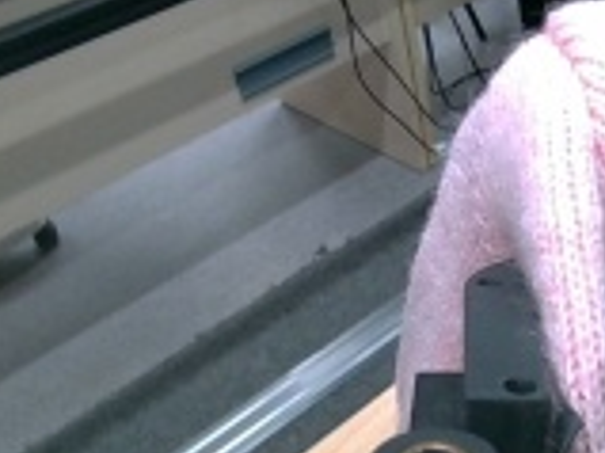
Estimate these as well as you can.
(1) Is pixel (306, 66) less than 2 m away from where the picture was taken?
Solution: yes
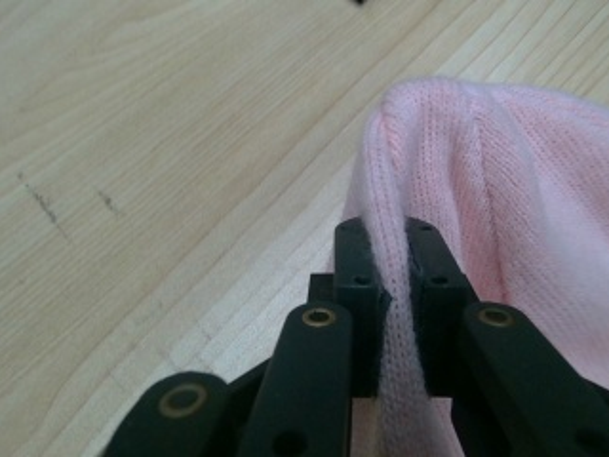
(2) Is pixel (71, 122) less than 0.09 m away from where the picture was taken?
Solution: no
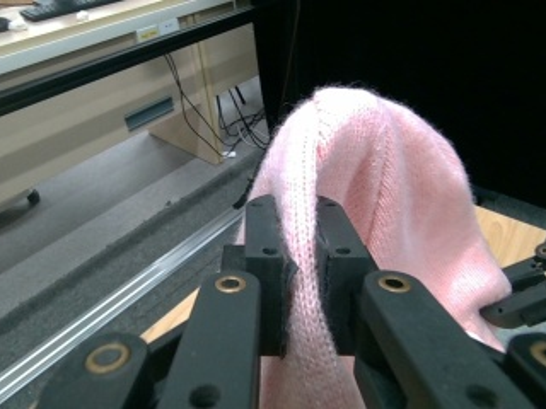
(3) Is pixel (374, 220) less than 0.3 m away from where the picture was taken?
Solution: yes
